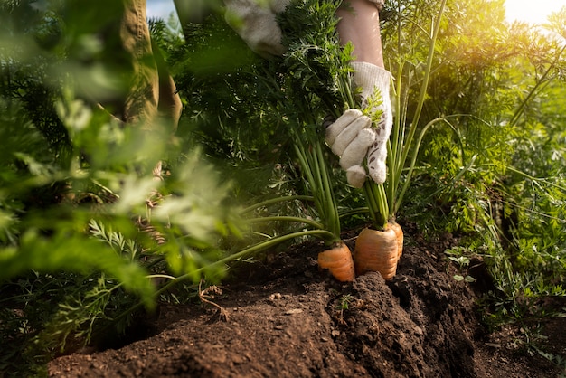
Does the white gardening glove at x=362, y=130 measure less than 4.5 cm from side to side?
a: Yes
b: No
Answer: b
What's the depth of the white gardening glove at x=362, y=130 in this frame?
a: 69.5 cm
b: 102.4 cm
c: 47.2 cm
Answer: b
